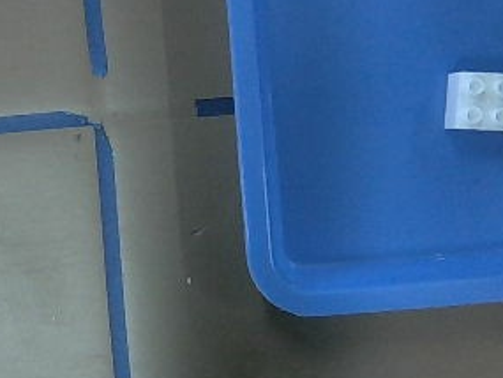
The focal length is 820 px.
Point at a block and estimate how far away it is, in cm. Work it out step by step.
Position in the image: (480, 96)
Edge pixels: (480, 73), (480, 129)
Span in the image = 129 − 73 = 56 px
Physical span ≈ 3.2 cm
Depth = focal length × physical span ÷ span in the image = 820 × 3.2 ÷ 56 = 46.9 cm
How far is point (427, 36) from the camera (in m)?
0.478
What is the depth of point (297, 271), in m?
0.488
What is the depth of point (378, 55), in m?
0.480
